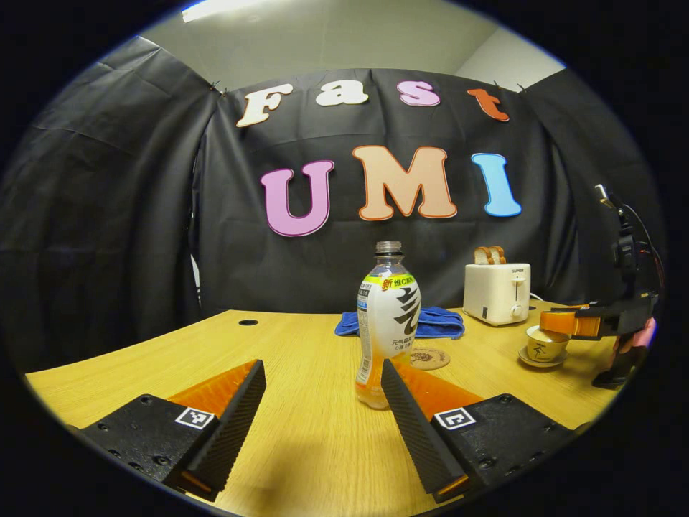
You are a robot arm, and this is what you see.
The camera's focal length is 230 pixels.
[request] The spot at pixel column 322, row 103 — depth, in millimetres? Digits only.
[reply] 825
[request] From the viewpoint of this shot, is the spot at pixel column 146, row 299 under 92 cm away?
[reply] Yes.
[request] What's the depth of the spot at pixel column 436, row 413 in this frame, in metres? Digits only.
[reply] 0.076
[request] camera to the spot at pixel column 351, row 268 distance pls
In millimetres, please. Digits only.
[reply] 766
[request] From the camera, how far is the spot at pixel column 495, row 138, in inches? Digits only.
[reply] 29.3
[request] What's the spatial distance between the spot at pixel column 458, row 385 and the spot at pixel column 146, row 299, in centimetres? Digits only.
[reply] 84.0
